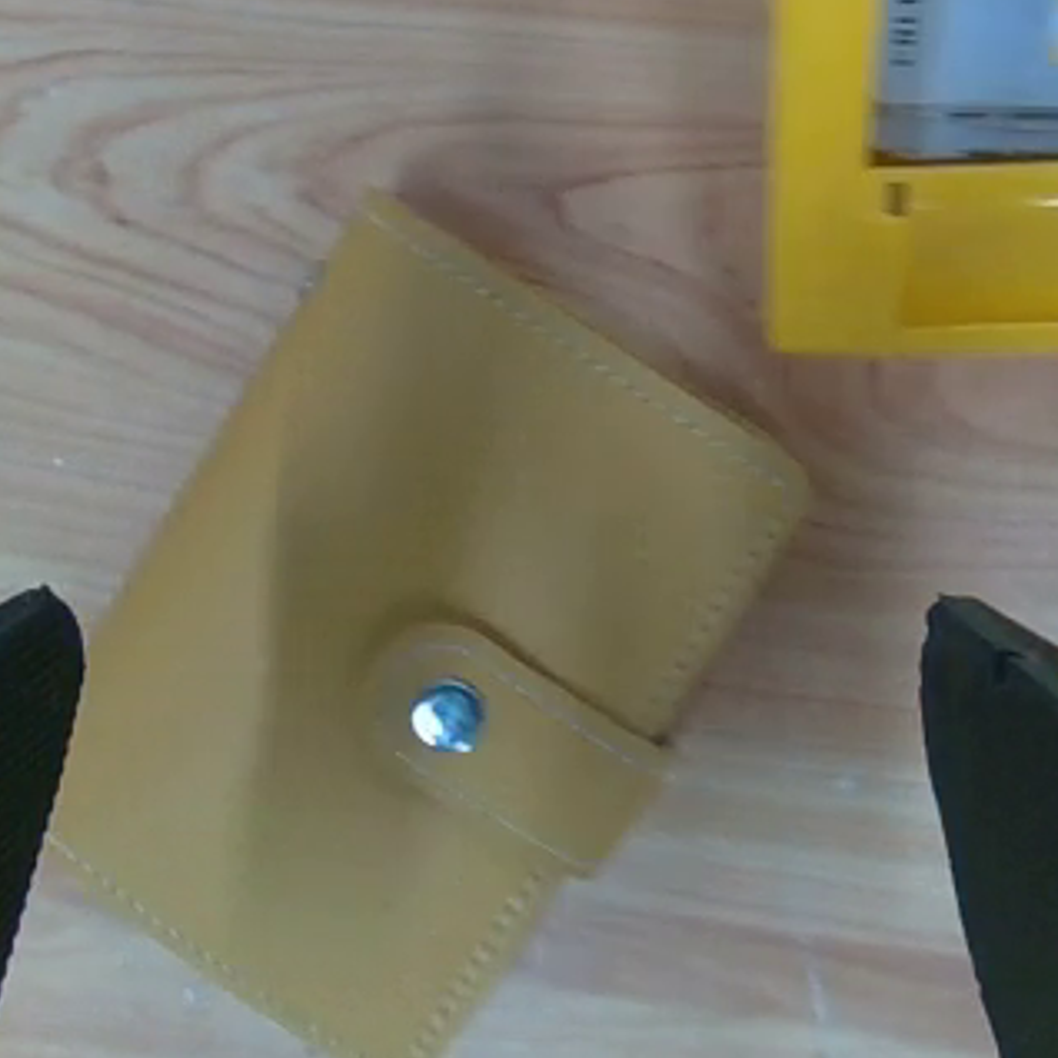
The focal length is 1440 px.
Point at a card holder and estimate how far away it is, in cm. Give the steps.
Position in the image: (447, 577)
Edge pixels: (209, 974), (608, 344)
Size in the image = sqrt((608 - 209)^2 + (974 - 344)^2) = 746 px
Actual size ≈ 10.3 cm
Distance from the camera = focal length * actual size / size in the image = 1440 * 10.3 / 746 = 19.9 cm
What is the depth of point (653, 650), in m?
0.187
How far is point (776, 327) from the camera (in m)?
0.176
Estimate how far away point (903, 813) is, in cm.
20.6
